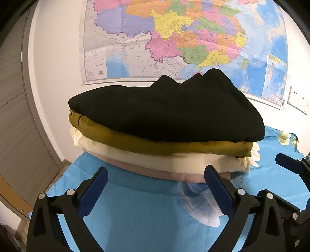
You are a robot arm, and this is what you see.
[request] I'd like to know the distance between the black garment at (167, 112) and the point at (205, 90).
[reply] 10.4 centimeters
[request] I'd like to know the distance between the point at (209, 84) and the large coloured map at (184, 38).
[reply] 20.9 centimeters
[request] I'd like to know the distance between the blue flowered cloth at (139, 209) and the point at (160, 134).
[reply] 14.6 centimeters
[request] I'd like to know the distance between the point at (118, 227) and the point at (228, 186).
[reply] 19.4 centimeters
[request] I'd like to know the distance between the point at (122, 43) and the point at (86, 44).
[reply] 20.0 centimeters
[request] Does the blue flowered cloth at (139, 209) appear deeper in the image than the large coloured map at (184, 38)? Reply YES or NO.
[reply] NO
